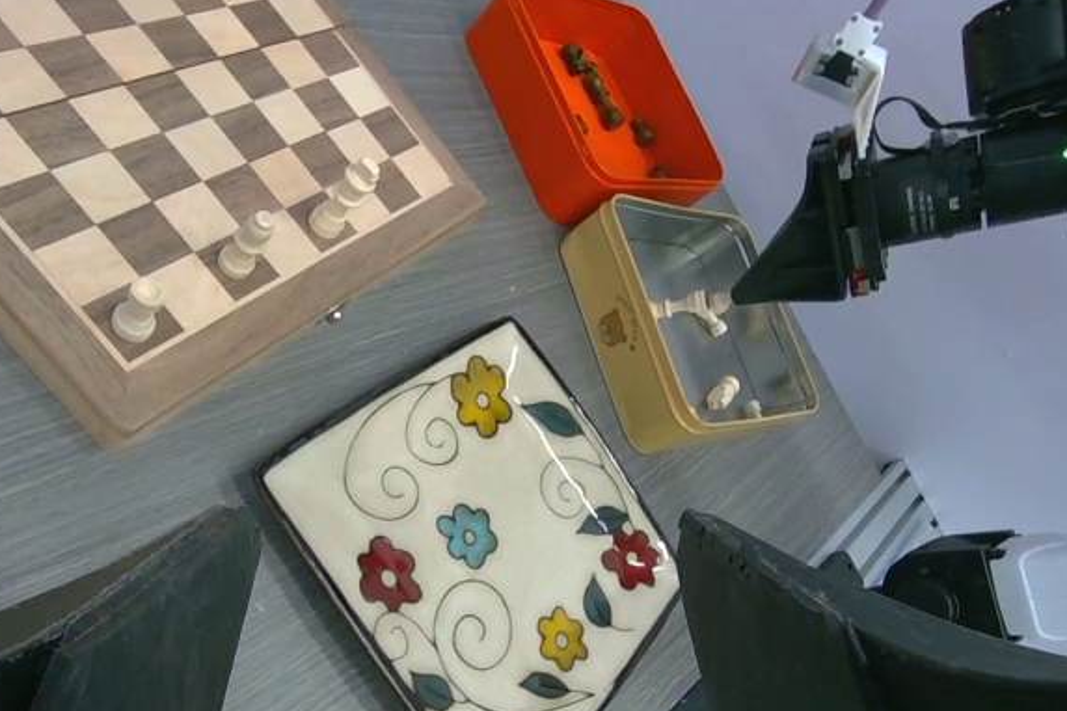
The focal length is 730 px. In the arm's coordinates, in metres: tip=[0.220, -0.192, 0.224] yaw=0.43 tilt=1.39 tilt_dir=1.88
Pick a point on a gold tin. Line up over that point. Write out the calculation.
Gold tin: at (617, 293)
Spot straight below the gripper: (197, 666)
Gap right in the image ≈ 0.237 m
Gap up in the image ≈ 0.273 m
Image right, in the arm's axes = (cos(yaw), sin(yaw)) = (cos(0.43), sin(0.43)) = (0.909, 0.417)
Image up, in the arm's axes = (-sin(yaw), cos(yaw)) = (-0.417, 0.909)
Move = gap right * image right + gap up * image up = 0.237 * (0.909, 0.417) + 0.273 * (-0.417, 0.909) = (0.102, 0.347) m
New position = tip + move = (0.220, -0.192) + (0.102, 0.347) = (0.322, 0.155) m
Distance to move = sqrt(0.102^2 + 0.347^2) = 0.362 m
Lined up to begin with (within 0.02 m)? 0.362 >= 0.02, so no
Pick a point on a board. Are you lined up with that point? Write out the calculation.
Board: at (88, 134)
Spot straight below the gripper: (197, 666)
Gap right in the image ≈ -0.093 m
Gap up in the image ≈ 0.225 m
Image right, in the arm's axes = (cos(yaw), sin(yaw)) = (cos(0.43), sin(0.43)) = (0.909, 0.417)
Image up, in the arm's axes = (-sin(yaw), cos(yaw)) = (-0.417, 0.909)
Move = gap right * image right + gap up * image up = -0.093 * (0.909, 0.417) + 0.225 * (-0.417, 0.909) = (-0.178, 0.166) m
New position = tip + move = (0.220, -0.192) + (-0.178, 0.166) = (0.042, -0.026) m
Distance to move = sqrt((-0.178)^2 + 0.166^2) = 0.243 m
Lined up (within 0.02 m)? 0.243 >= 0.02, so no
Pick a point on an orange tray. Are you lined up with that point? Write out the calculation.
Orange tray: at (576, 166)
Spot straight below the gripper: (197, 666)
Gap right in the image ≈ 0.196 m
Gap up in the image ≈ 0.361 m
Image right, in the arm's axes = (cos(yaw), sin(yaw)) = (cos(0.43), sin(0.43)) = (0.909, 0.417)
Image up, in the arm's axes = (-sin(yaw), cos(yaw)) = (-0.417, 0.909)
Move = gap right * image right + gap up * image up = 0.196 * (0.909, 0.417) + 0.361 * (-0.417, 0.909) = (0.028, 0.410) m
New position = tip + move = (0.220, -0.192) + (0.028, 0.410) = (0.248, 0.218) m
Distance to move = sqrt(0.028^2 + 0.410^2) = 0.411 m
Lined up (within 0.02 m)? 0.411 >= 0.02, so no
